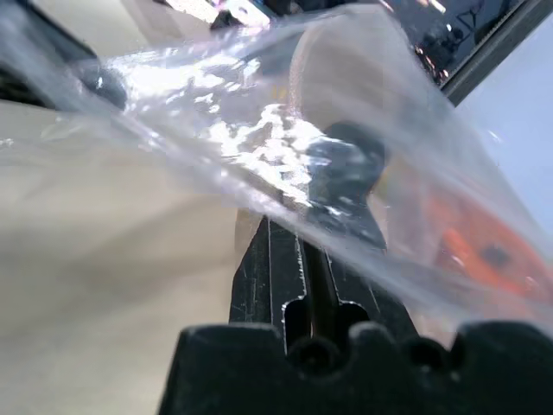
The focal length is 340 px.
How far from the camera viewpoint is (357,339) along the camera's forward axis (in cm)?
6.0

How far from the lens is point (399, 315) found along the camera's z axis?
6.5 centimetres

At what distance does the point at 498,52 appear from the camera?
673 mm

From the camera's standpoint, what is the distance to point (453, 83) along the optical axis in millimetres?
717

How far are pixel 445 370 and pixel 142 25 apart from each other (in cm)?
57.0

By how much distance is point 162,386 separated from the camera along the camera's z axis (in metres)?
0.169

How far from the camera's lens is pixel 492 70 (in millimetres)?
693

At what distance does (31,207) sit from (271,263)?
0.643 feet

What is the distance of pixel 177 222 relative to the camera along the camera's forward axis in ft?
0.817

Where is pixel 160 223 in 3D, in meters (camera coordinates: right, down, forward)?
(-0.079, 0.012, 0.242)

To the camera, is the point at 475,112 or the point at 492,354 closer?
the point at 492,354

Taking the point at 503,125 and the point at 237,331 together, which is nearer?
the point at 237,331

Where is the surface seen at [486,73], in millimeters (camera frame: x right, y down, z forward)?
(444, -274, 696)

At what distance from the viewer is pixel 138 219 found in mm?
235

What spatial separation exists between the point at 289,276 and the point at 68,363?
14.5 cm

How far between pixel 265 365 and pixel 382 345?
20 mm

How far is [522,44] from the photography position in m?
0.660

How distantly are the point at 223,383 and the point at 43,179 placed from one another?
0.226m

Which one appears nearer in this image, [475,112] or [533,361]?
[533,361]

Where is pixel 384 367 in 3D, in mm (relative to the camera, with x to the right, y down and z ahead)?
(18, 25, 54)

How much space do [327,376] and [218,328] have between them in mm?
19
